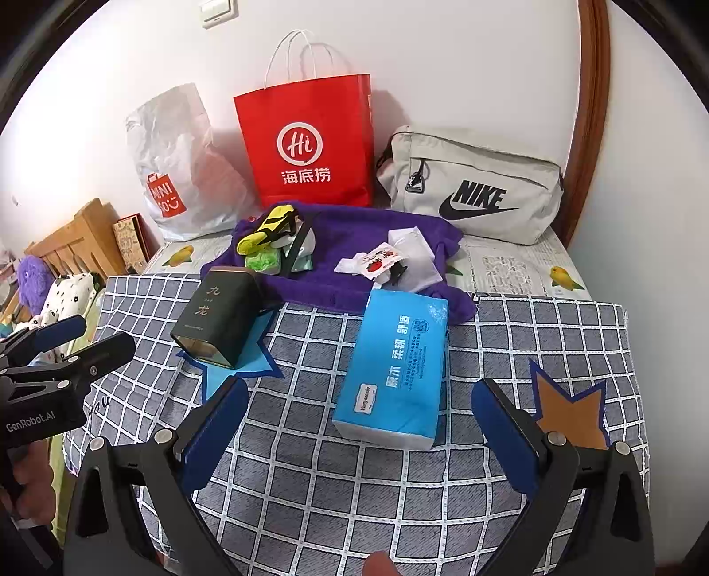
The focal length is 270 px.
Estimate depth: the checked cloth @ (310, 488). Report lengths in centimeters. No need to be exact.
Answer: ~21 cm.
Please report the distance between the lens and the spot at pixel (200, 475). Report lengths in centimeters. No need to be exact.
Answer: ~6 cm.
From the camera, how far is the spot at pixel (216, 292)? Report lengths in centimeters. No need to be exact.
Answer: ~31 cm.
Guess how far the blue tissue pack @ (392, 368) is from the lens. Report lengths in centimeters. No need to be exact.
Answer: ~24 cm.
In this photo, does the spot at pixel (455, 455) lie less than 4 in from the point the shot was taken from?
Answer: No.
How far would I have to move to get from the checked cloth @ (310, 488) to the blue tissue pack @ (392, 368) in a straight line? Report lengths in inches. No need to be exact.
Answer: ~6 in.
